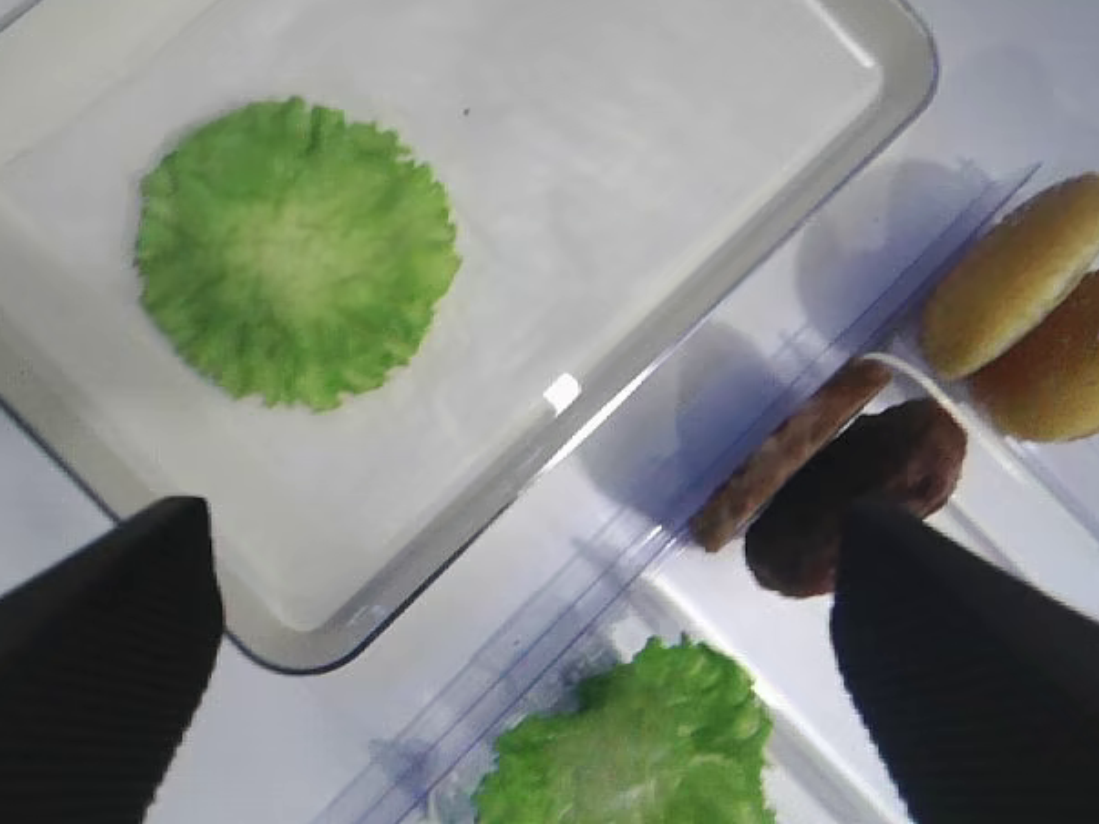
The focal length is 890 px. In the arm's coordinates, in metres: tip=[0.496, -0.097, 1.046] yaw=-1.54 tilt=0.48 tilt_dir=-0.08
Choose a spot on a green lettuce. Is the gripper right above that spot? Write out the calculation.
Green lettuce: pixel (296, 245)
Spot straight below the gripper: (492, 481)
Gap right in the picture ≈ -0.075 m
Gap up in the picture ≈ 0.088 m
Picture right, in the arm's axes = (cos(yaw), sin(yaw)) = (cos(-1.54), sin(-1.54)) = (0.031, -1.000)
Picture up, in the arm's axes = (-sin(yaw), cos(yaw)) = (1.000, 0.031)
Move = gap right × picture right + gap up × picture up = -0.075 × (0.031, -1.000) + 0.088 × (1.000, 0.031) = (0.086, 0.078) m
New position = tip + move = (0.496, -0.097) + (0.086, 0.078) = (0.582, -0.019) m
Distance to move = √(0.086² + 0.078²) = 0.116 m
Lined up (within 0.02 m)? 0.116 ≥ 0.02, so no
